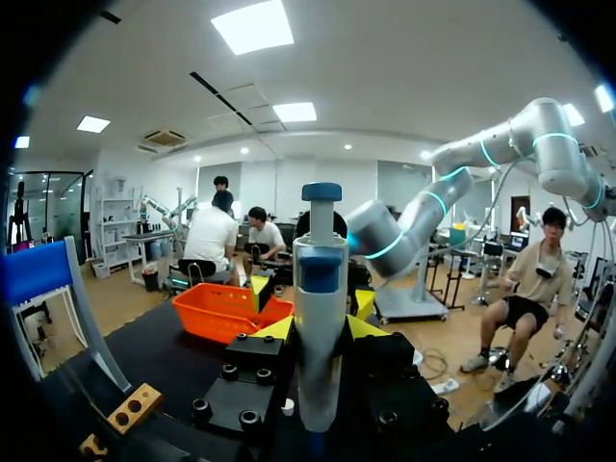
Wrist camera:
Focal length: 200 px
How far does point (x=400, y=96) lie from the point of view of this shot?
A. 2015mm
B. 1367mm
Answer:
A
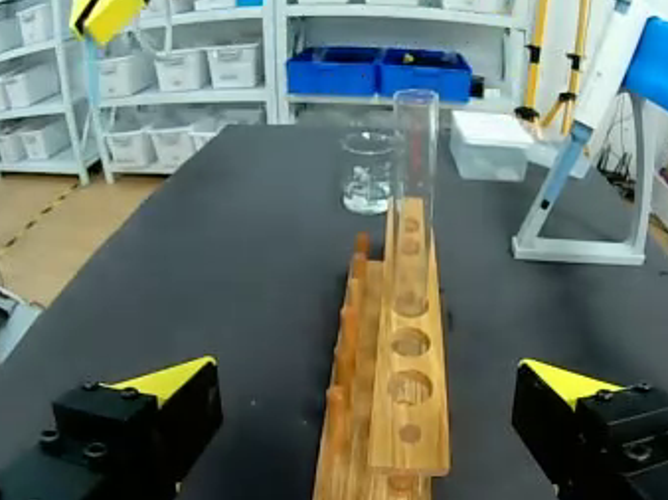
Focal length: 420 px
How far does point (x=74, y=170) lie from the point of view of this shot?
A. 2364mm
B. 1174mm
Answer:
A
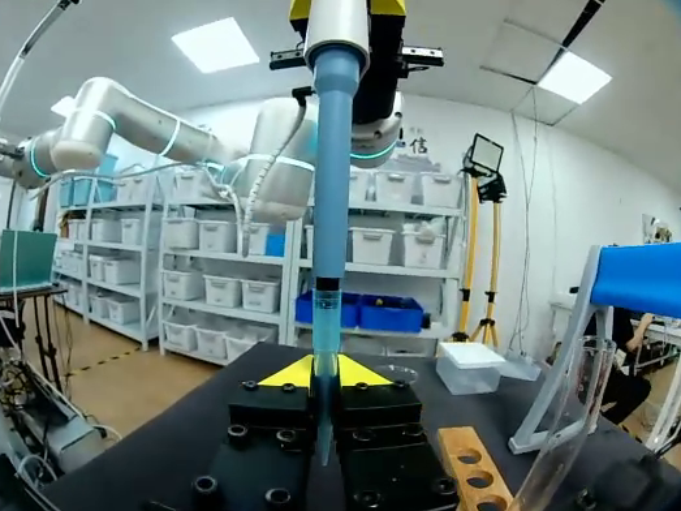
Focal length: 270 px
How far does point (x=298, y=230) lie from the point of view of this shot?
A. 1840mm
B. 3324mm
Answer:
A
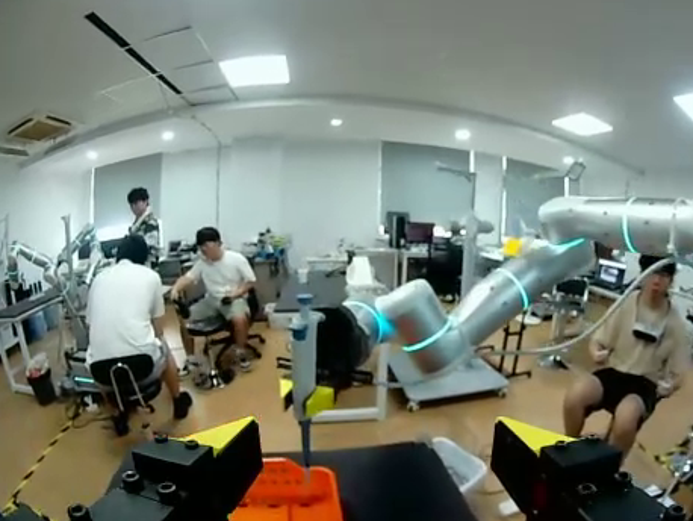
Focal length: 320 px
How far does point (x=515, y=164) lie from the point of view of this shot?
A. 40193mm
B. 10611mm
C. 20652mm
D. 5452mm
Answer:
D
